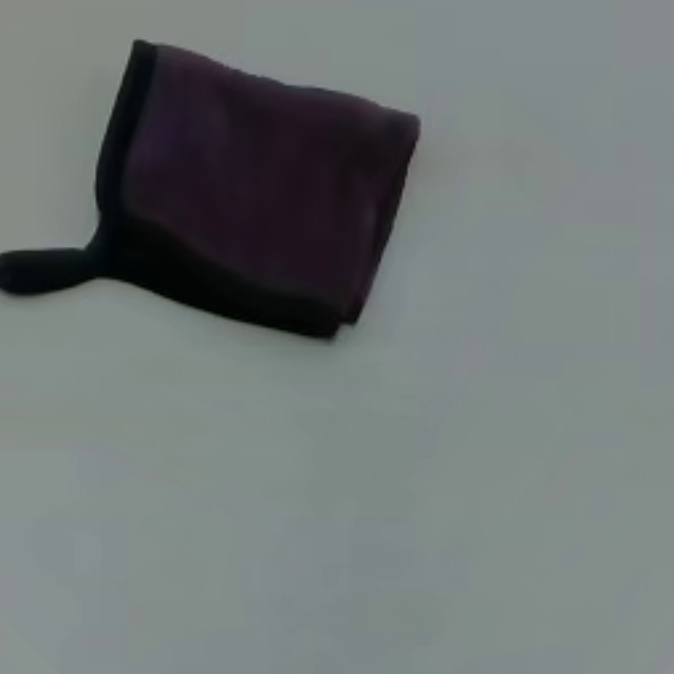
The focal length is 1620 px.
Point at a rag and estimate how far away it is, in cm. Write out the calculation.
Position in the image: (262, 187)
Edges: (176, 303), (239, 71)
Size in the image = √((239 − 176)² + (303 − 71)²) = 240 px
Real size ≈ 9.2 cm
Depth = focal length × real size / size in the image = 1620 × 9.2 / 240 = 62.1 cm
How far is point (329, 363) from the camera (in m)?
0.594
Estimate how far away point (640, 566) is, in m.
0.559
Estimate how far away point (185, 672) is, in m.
0.527
